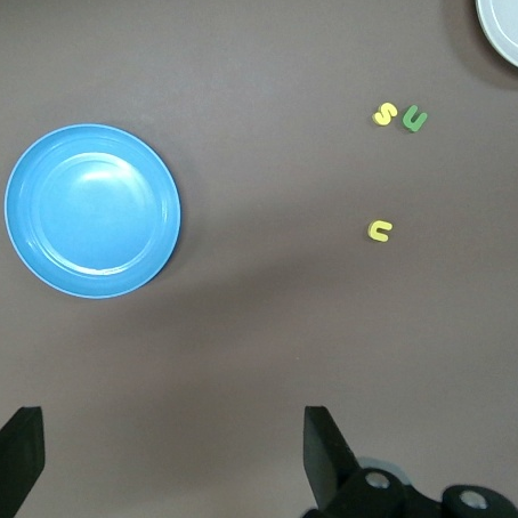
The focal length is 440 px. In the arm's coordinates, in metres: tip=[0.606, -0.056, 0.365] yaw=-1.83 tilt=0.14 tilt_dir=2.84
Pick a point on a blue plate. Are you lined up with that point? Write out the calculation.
Blue plate: pixel (91, 197)
Spot straight below the gripper: (195, 230)
Offset right in the picture ≈ -0.119 m
Offset up in the picture ≈ 0.042 m
Picture right, in the arm's axes = (cos(yaw), sin(yaw)) = (cos(-1.83), sin(-1.83)) = (-0.256, -0.967)
Picture up, in the arm's axes = (-sin(yaw), cos(yaw)) = (0.967, -0.256)
Move = offset right × picture right + offset up × picture up = -0.119 × (-0.256, -0.967) + 0.042 × (0.967, -0.256) = (0.071, 0.104) m
Goal = tip + move = (0.606, -0.056) + (0.071, 0.104) = (0.677, 0.048) m
Length of the move = √(0.071² + 0.104²) = 0.126 m
Lined up (within 0.02 m)? 0.126 ≥ 0.02, so no
